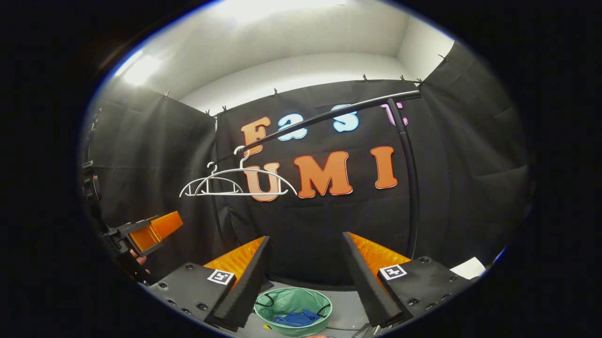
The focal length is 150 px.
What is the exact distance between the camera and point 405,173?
883 mm

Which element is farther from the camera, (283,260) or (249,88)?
(249,88)

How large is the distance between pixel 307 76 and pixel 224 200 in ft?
6.240

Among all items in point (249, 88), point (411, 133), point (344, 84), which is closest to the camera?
point (411, 133)

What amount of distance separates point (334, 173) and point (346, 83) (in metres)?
0.914

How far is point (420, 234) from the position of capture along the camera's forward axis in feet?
2.612

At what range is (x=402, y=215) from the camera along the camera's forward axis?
864 mm

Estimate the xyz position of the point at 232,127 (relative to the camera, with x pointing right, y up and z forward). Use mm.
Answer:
(-707, 509, 1324)

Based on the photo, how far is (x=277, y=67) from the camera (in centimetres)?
169.0

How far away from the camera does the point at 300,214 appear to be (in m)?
1.078

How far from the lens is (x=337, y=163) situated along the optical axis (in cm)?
101.8

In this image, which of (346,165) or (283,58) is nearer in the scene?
(346,165)

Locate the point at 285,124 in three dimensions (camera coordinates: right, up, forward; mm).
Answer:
(-139, 436, 1152)

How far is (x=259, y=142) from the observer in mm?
482

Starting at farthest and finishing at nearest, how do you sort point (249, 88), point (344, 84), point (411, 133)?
point (249, 88) → point (344, 84) → point (411, 133)

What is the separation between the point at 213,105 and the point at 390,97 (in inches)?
93.76

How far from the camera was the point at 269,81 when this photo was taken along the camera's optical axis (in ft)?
5.458

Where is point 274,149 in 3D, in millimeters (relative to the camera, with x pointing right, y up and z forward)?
(-224, 203, 1153)

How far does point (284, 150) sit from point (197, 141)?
875 millimetres

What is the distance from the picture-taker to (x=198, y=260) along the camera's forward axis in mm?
812

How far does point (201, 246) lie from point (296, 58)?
9.381ft

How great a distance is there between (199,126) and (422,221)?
217.3 centimetres

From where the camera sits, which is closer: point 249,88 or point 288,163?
point 288,163
